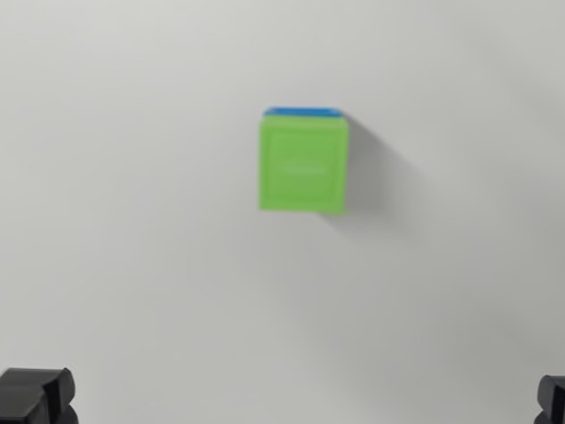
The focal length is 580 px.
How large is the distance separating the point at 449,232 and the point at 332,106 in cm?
14.0

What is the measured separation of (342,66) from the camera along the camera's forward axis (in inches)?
17.51

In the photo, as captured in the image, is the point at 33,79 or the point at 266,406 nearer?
the point at 33,79

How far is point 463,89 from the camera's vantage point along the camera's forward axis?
0.444 meters

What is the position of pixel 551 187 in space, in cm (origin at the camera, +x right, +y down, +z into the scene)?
(21.6, -1.9, 45.8)

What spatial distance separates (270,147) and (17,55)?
227mm

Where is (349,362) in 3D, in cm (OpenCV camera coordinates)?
(5.9, 13.1, 50.0)

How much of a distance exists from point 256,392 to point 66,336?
169 millimetres

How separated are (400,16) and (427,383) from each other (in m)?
0.306

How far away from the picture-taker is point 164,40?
1.466 feet

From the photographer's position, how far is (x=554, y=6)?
1.402ft

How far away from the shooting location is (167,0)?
0.440 m

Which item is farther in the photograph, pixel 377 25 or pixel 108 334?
pixel 108 334

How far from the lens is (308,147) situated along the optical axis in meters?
0.356

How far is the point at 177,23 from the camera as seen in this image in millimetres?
443

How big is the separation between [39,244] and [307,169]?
253mm

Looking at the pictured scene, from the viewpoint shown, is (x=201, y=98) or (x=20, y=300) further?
(x=20, y=300)

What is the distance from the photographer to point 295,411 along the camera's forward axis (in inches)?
20.21

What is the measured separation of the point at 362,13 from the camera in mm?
435

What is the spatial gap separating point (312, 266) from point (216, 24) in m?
0.202

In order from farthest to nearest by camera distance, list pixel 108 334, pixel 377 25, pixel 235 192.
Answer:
pixel 108 334
pixel 235 192
pixel 377 25

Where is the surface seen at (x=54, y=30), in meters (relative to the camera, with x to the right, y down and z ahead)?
(-0.167, -0.134, 0.449)

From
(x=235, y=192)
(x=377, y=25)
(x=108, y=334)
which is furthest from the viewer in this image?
(x=108, y=334)
